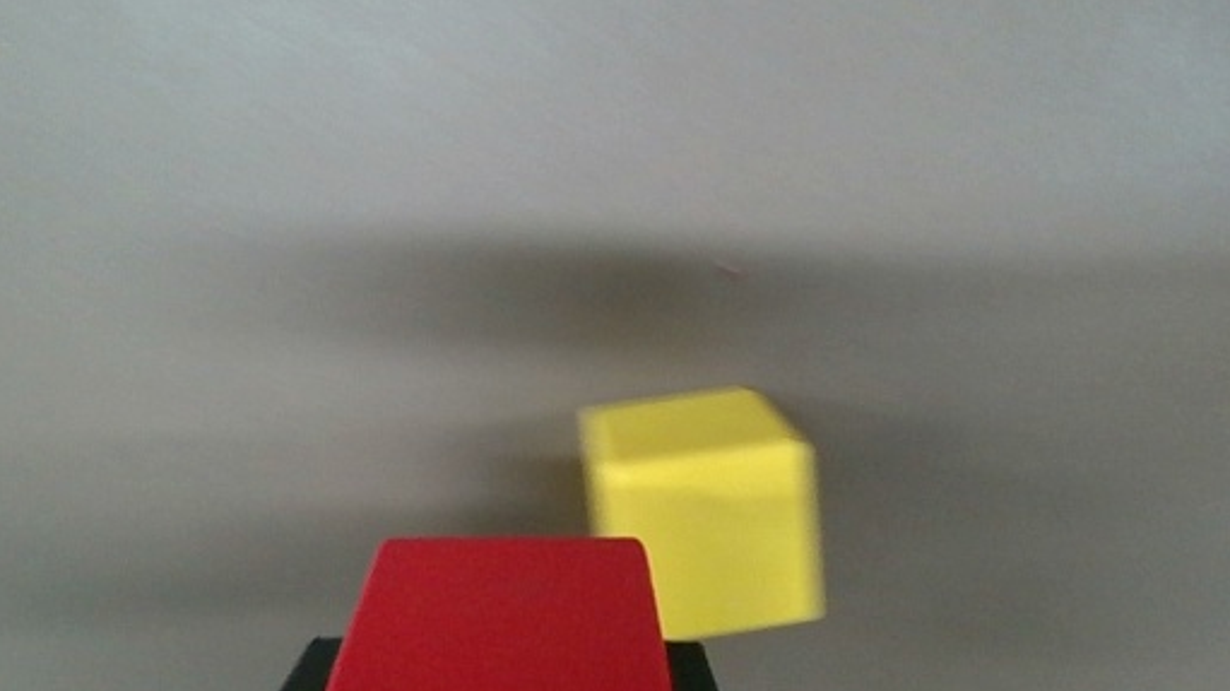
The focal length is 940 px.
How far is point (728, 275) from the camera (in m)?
0.27
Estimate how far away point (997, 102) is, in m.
0.26
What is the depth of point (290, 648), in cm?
28.3
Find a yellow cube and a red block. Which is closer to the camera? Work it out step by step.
Yellow cube: pixel (706, 509), depth ≈ 22.6 cm
Red block: pixel (489, 675), depth ≈ 13.5 cm
Compare the depths: 13.5 < 22.6
Closer to the camera: red block
